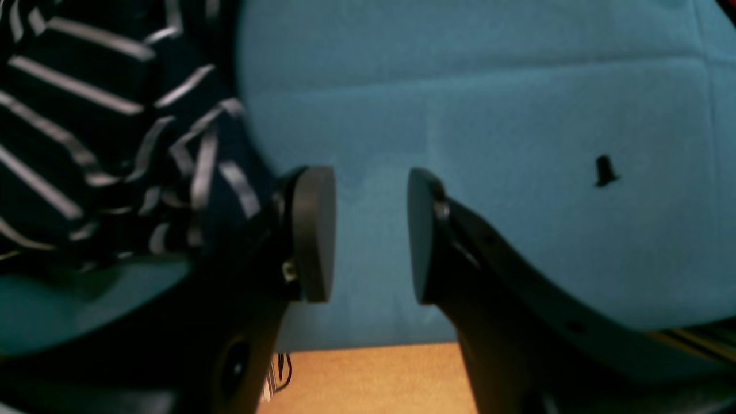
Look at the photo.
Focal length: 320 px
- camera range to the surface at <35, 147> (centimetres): 16.2
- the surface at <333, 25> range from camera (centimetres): 19.3
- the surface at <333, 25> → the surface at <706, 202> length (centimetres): 26.2
